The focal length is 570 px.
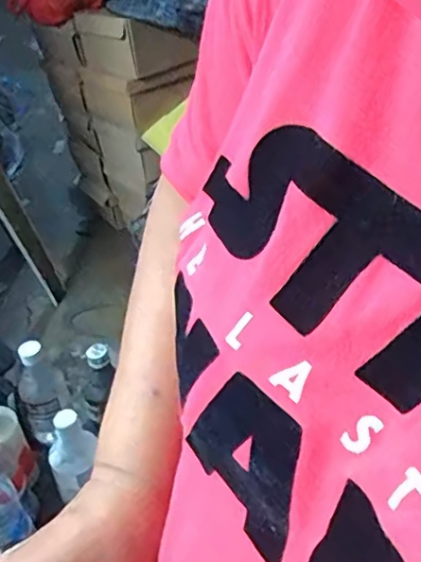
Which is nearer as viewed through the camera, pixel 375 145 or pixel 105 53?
pixel 375 145

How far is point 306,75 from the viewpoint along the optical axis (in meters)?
0.191

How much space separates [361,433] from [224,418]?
0.166 ft

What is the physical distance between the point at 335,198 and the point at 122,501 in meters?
0.187

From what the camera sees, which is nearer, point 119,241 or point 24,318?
point 24,318

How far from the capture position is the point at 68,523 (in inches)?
11.13

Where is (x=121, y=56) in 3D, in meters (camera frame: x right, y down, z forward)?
(-0.190, -0.482, 1.227)

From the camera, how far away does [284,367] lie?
177 millimetres

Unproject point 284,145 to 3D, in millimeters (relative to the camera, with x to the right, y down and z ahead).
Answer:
(25, -46, 193)

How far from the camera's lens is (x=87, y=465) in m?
0.767

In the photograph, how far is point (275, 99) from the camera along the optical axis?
0.667 ft

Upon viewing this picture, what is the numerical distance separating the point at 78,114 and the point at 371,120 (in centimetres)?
118.4

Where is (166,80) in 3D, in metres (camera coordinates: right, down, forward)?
(-0.085, -0.383, 1.096)

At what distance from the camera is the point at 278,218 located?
0.187 meters

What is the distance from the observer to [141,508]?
28.2cm

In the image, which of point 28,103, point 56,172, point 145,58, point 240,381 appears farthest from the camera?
point 28,103

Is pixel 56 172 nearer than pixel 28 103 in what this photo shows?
Yes

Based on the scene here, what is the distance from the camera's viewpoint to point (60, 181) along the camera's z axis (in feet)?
5.236

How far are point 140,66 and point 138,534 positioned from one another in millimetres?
931

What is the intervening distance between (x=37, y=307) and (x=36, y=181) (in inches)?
21.31

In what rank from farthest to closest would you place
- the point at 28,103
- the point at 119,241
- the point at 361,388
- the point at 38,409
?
the point at 28,103 > the point at 119,241 > the point at 38,409 > the point at 361,388

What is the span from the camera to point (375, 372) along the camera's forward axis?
164mm

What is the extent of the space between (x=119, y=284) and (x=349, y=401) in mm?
1114
